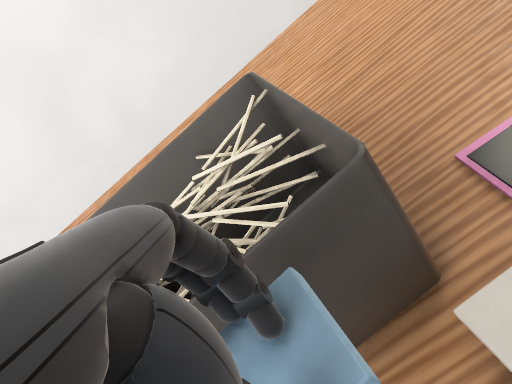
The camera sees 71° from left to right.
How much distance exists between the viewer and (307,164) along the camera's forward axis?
59.6 cm

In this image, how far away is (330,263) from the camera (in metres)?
0.31

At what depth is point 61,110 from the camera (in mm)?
1496

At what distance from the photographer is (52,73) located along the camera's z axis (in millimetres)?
1418

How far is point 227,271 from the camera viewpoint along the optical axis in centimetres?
16.5

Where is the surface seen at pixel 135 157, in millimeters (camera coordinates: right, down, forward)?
(-575, -165, 1702)

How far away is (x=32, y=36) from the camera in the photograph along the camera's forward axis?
1.34 meters

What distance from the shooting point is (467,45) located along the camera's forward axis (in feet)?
1.93

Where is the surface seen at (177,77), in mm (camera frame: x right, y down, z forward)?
(-347, -506, 1576)

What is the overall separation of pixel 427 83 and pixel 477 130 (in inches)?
5.79

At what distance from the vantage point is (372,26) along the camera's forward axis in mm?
802

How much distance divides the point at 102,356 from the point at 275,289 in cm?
14.1

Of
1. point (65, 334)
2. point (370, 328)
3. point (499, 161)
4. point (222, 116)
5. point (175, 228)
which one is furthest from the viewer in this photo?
point (222, 116)

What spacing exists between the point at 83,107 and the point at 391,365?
5.051 ft

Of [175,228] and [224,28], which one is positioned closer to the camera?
[175,228]

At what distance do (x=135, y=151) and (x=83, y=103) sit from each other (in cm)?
30.1

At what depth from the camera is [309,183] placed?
0.61 metres

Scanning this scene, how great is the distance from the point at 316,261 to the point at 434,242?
0.657 feet

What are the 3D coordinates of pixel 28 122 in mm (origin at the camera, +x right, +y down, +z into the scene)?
(-945, -289, 1480)

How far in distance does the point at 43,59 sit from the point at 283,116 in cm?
129.2

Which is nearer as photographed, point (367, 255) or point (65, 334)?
point (65, 334)

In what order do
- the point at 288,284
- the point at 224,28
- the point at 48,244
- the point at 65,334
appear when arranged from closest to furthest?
the point at 65,334
the point at 48,244
the point at 288,284
the point at 224,28

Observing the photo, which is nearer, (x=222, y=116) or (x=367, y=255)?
(x=367, y=255)
